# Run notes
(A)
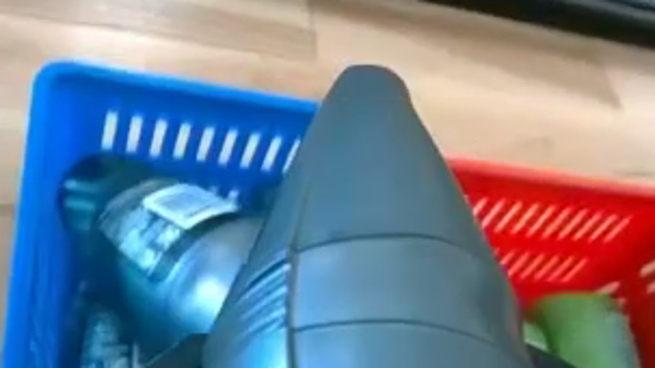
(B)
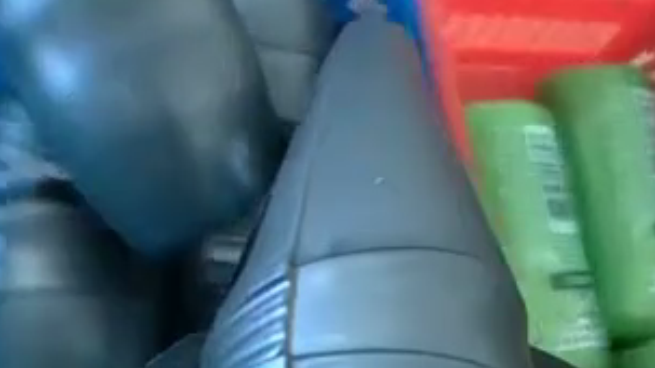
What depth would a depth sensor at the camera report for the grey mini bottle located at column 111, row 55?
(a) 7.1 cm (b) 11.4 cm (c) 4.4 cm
(b) 11.4 cm
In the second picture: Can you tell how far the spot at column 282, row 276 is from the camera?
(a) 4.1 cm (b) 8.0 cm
(b) 8.0 cm
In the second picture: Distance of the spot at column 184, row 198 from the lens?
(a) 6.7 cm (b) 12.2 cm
(b) 12.2 cm
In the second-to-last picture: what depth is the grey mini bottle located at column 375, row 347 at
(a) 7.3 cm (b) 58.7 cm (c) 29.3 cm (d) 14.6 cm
(a) 7.3 cm
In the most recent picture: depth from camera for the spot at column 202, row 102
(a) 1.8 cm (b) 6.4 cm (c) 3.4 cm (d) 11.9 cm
(d) 11.9 cm
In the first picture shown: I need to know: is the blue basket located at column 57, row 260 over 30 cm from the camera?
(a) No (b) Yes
(a) No
